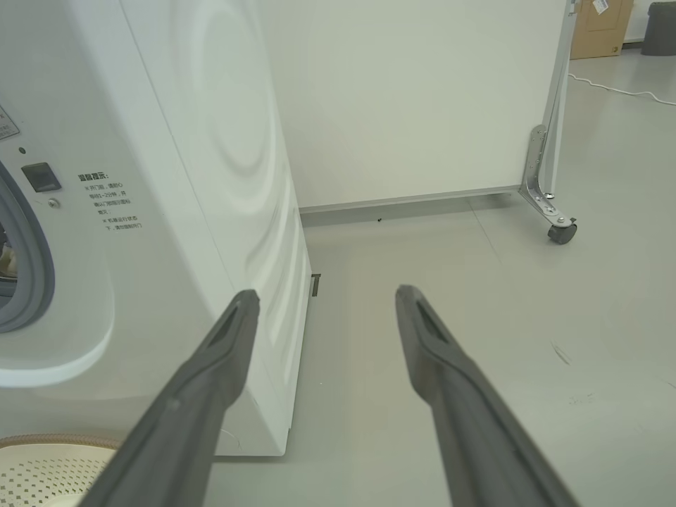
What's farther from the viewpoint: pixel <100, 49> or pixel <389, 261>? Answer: Pixel <389, 261>.
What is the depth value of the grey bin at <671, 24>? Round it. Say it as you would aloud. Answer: Two hundred twenty centimetres.
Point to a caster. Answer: <561, 232>
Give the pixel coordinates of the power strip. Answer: Power strip not found.
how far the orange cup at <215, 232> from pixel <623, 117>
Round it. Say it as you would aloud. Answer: Can't see any orange cup.
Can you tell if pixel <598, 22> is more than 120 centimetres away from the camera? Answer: Yes.
